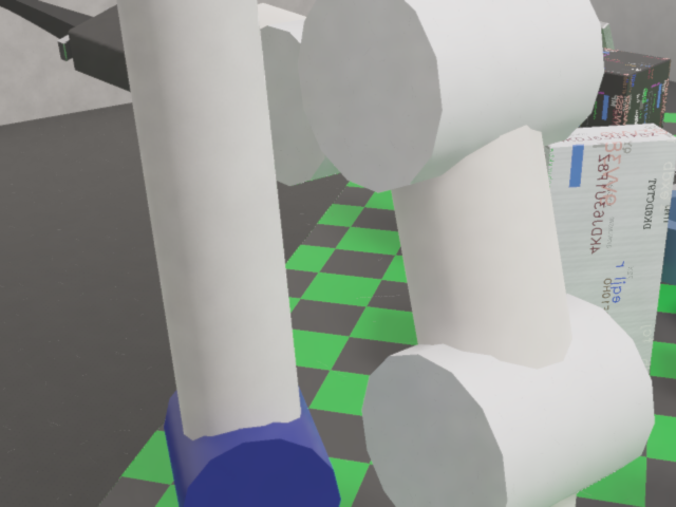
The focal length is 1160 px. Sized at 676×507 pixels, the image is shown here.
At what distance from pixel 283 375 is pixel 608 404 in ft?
0.517

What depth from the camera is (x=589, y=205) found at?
0.742 meters

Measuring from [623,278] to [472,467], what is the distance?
1.069ft

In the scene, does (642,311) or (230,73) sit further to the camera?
(642,311)

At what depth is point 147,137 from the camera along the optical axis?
38.5cm

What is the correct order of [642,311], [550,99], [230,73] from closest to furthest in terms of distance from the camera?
1. [230,73]
2. [550,99]
3. [642,311]

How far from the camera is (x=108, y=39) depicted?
69.4 centimetres

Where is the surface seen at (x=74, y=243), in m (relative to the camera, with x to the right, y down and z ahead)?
(-0.595, -0.023, 2.615)

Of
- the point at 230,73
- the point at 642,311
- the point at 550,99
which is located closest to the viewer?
the point at 230,73

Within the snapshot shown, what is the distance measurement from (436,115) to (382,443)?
16.0 cm

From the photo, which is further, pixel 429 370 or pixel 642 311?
pixel 642 311

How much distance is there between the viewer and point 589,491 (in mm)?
695

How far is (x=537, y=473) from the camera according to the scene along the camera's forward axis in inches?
18.77

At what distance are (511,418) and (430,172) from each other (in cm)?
10.4

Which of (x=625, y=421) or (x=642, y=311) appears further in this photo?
(x=642, y=311)

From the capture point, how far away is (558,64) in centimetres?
47.9

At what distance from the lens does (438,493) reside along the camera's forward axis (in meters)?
0.501

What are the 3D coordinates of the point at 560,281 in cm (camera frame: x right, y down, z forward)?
(9.5, 1.2, 50.2)

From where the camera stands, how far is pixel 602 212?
746mm

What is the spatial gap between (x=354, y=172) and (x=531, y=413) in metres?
0.124

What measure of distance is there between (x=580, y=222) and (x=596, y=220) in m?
0.011

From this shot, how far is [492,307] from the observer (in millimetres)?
484

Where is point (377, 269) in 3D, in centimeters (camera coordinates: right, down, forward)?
(3.4, 1.4, 99.4)
